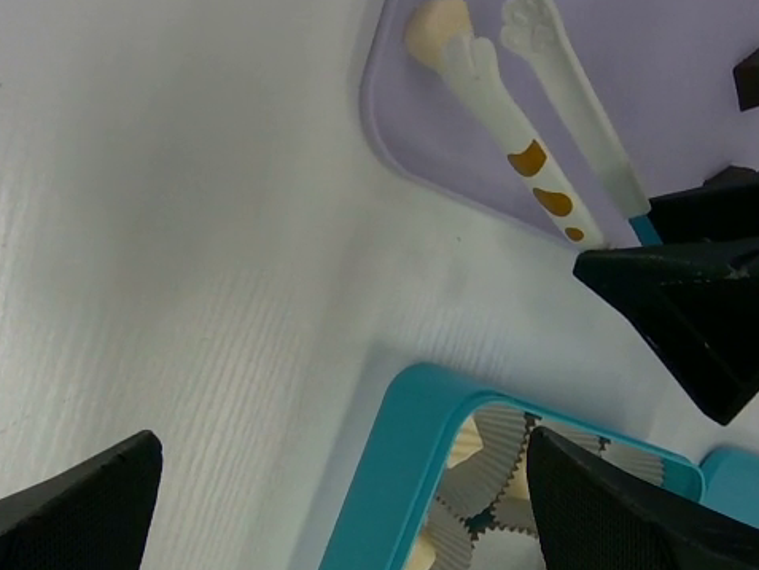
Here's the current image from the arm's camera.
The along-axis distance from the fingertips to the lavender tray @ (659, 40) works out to 0.262 meters.
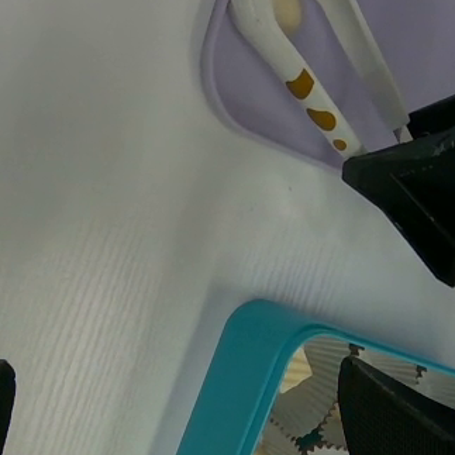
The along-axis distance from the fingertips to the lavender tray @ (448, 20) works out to 0.248 meters.
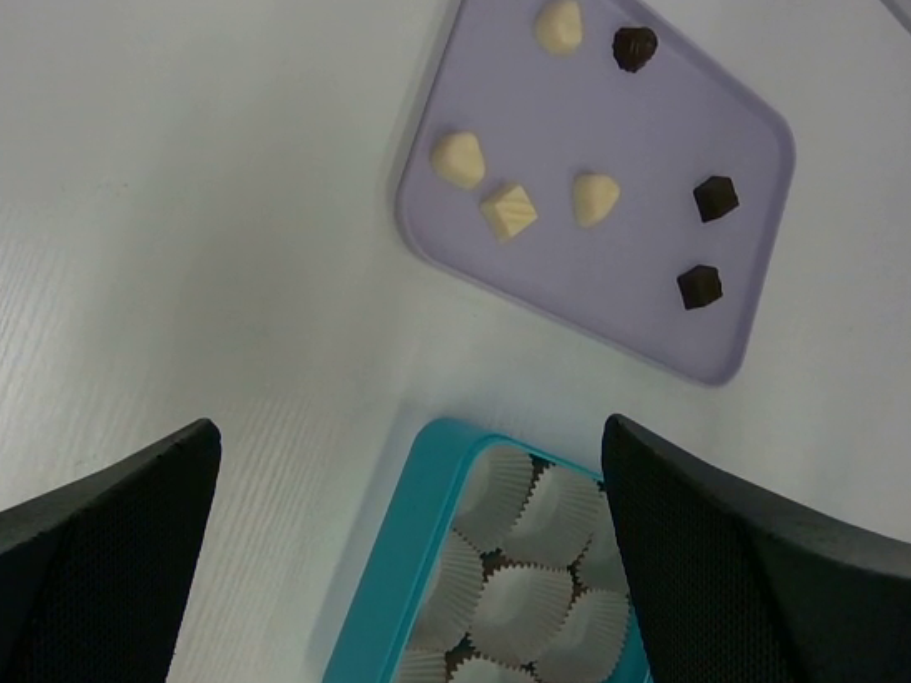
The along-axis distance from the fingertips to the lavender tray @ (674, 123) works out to 0.331 meters.
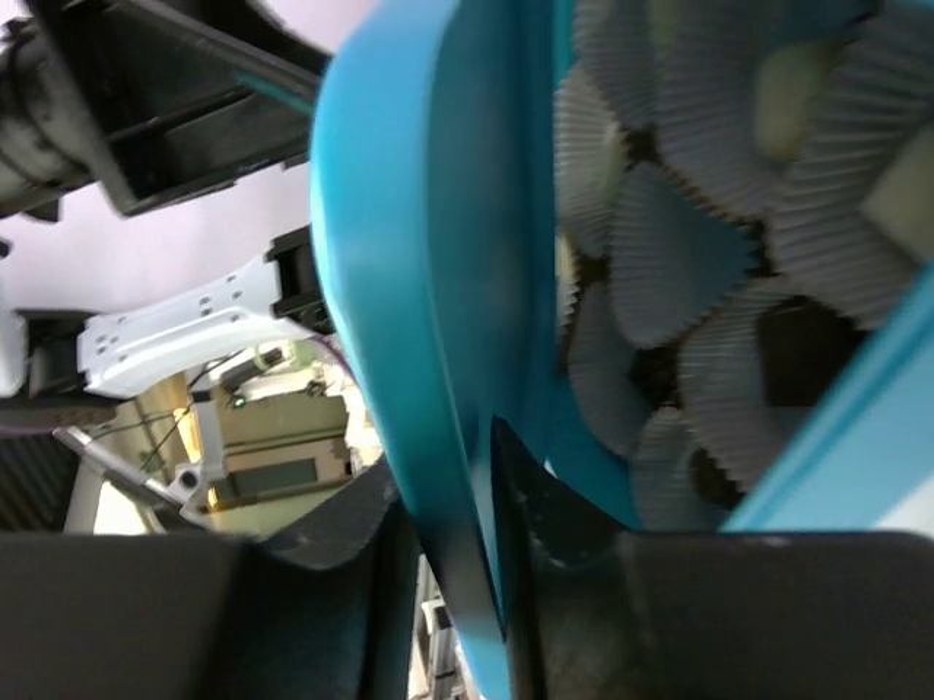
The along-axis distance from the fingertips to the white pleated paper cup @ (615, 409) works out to 0.059 meters.
